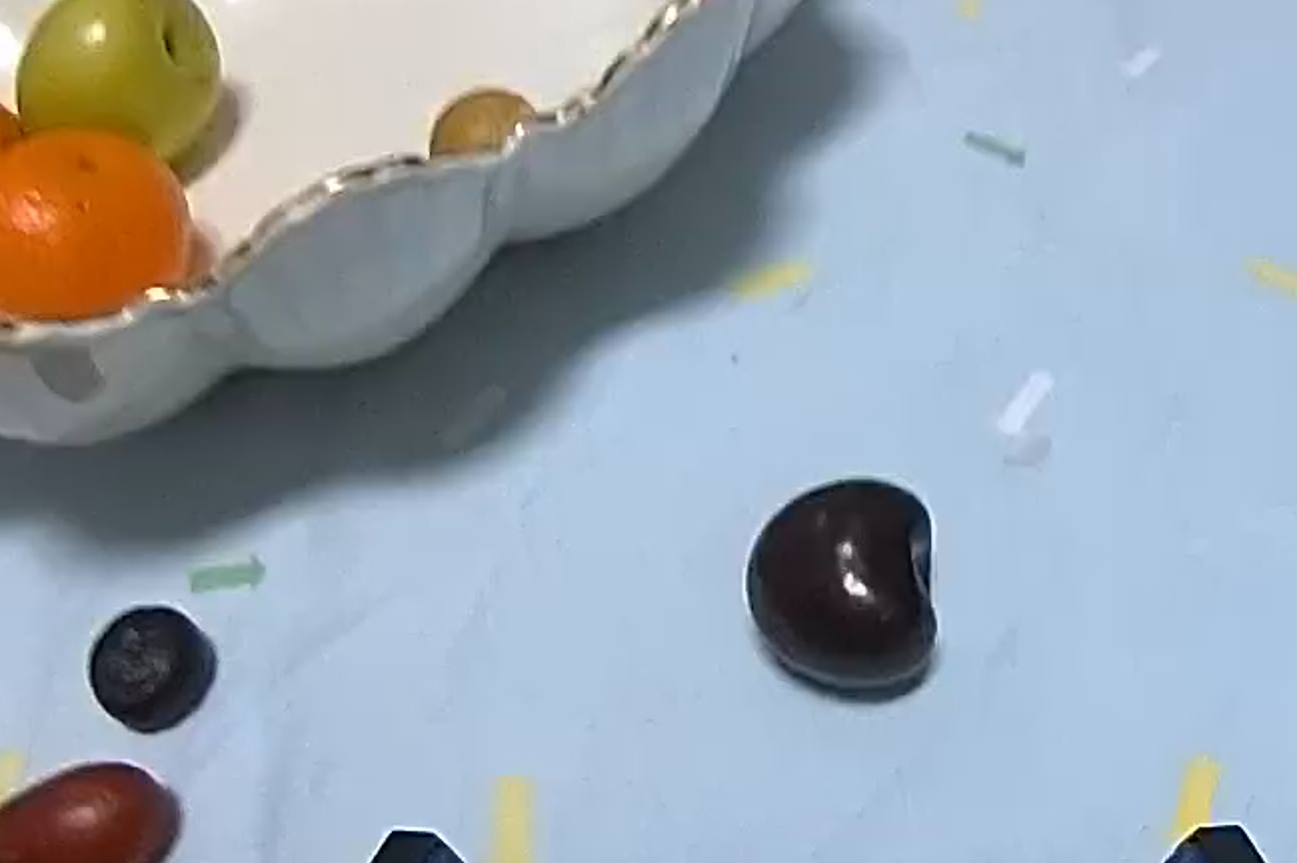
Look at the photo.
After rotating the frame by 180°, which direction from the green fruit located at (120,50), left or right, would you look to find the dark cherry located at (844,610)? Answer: Left
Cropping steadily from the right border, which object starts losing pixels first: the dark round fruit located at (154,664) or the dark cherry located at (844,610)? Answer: The dark cherry
